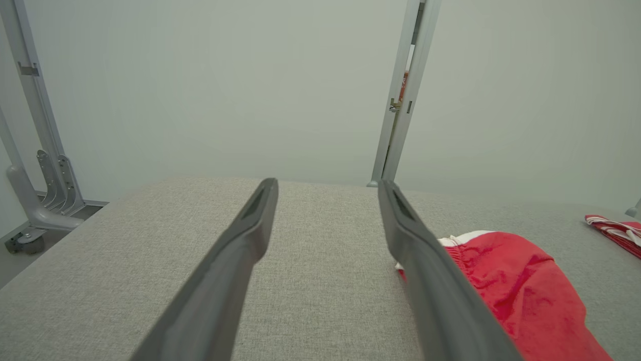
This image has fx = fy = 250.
Q1. What's the camera's distance to point (75, 223)?
A1. 710 millimetres.

Q2. Distance between point (280, 244) and point (485, 163) please
A2. 752 millimetres.

Q3. What is the depth value of point (466, 166)?
A3. 784 millimetres.

Q4. Which one is less deep in the scene, point (485, 163) or point (419, 258)?
A4. Point (419, 258).

Q5. Could you figure out which of point (283, 167) and point (280, 244) is farther away?
A5. Point (283, 167).

Q6. depth of point (519, 162)
A6. 778 millimetres.

Q7. need distance point (283, 167) to point (419, 258)
A7. 723 millimetres.

Q8. How far would I have to move to get from point (519, 162) to point (75, 223) in a straight line?
A8. 1376 millimetres.

